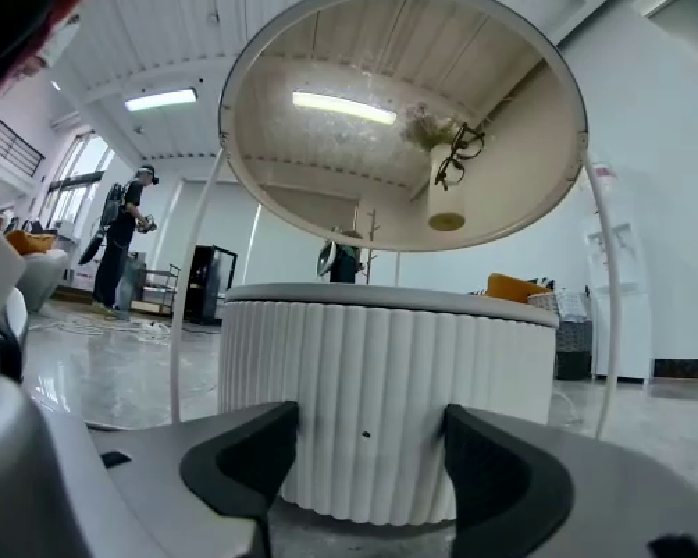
Prompt: Work out which of the spot at column 369, row 484 and the spot at column 530, row 230 is closer to the camera.
Response: the spot at column 369, row 484

Prompt: What distance separates the spot at column 369, row 484 from the spot at column 396, row 434, in inches?
Response: 1.4 inches

Prompt: Ranking the spot at column 360, row 148 and the spot at column 385, row 273 by distance from the camera, which comes out farther?
Response: the spot at column 385, row 273

Prompt: Distance to the spot at column 530, row 199 exceeds distance to the spot at column 396, row 434 by how much, in inches?
Response: 8.0 inches

Prompt: what is distance of the spot at column 440, row 405 to the camera
Report lengths in inches.
Response: 3.7 inches

Prompt: What's the as-the-crow-flies distance from the spot at column 360, row 148 to the spot at column 530, row 230, in inches?
Response: 73.4 inches

Prompt: How far are the spot at column 440, row 405 and the spot at column 385, row 273 from each other, in inches?
Response: 137.7 inches

